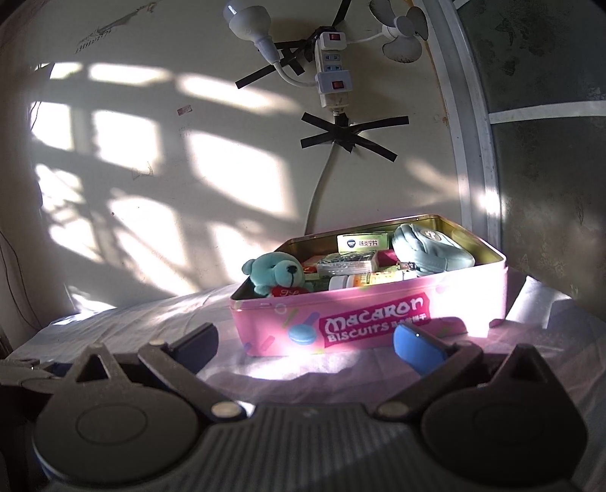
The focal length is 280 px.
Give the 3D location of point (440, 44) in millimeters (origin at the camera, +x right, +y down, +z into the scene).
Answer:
(284, -471, 428)

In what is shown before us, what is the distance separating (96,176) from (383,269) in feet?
2.13

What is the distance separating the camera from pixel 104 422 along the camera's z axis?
0.04 metres

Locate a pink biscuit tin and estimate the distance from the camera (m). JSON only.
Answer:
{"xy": [378, 310], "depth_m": 0.258}

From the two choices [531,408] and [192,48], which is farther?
[192,48]

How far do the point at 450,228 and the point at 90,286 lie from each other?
2.754 ft

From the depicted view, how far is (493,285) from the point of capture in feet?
0.77

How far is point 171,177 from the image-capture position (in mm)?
521

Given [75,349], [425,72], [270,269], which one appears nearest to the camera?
[270,269]

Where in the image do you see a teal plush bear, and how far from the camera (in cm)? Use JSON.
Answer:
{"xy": [278, 274], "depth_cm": 33.5}

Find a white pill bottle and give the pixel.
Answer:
(363,281)

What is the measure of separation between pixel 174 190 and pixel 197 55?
11.96 inches

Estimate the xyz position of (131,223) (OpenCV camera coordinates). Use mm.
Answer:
(-403, -85, 540)

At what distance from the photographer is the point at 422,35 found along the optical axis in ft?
1.14

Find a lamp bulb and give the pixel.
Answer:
(246,19)

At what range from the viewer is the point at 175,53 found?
1.424 ft

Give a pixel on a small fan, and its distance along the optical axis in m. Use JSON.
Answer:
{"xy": [401, 34], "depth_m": 0.327}

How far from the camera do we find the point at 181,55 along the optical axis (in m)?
0.44

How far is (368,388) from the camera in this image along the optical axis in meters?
0.22

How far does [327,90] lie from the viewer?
436 millimetres

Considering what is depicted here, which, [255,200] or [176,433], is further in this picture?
[255,200]

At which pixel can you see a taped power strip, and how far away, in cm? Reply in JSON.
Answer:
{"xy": [331, 68], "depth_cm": 44.5}

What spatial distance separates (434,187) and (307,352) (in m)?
0.48
